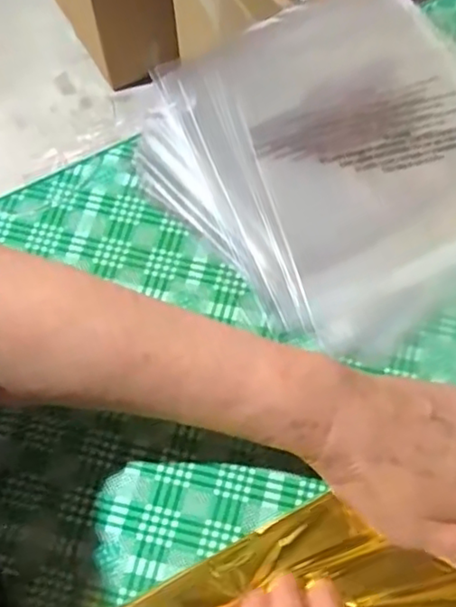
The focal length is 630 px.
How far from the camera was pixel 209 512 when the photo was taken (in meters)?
0.340

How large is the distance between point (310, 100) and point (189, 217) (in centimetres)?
12.2

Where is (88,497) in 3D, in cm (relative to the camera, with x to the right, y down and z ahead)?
(-7.9, 11.0, 34.4)

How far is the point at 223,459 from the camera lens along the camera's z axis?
353mm

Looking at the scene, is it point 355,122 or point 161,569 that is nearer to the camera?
point 161,569

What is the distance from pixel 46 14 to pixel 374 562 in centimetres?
154.3

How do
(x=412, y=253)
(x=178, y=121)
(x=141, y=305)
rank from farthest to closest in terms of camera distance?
(x=178, y=121), (x=412, y=253), (x=141, y=305)

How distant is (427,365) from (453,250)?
0.266 ft

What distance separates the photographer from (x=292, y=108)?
1.491 ft

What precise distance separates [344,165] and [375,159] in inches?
0.85

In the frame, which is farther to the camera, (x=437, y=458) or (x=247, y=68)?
(x=247, y=68)

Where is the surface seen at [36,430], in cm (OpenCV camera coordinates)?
(-11.3, 7.5, 36.1)

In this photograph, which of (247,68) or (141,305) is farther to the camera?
(247,68)

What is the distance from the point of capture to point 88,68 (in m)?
1.469

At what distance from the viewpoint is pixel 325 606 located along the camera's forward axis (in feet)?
0.994

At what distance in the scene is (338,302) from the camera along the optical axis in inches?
15.31

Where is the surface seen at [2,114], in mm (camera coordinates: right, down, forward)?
(-481, -397, 1400)

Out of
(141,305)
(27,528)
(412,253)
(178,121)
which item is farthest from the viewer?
(178,121)

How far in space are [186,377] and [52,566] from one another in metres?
0.135

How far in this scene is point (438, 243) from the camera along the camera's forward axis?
1.353ft

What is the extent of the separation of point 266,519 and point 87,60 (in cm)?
135.4

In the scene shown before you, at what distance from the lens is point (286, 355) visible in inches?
12.43

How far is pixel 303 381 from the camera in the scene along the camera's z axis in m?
0.312
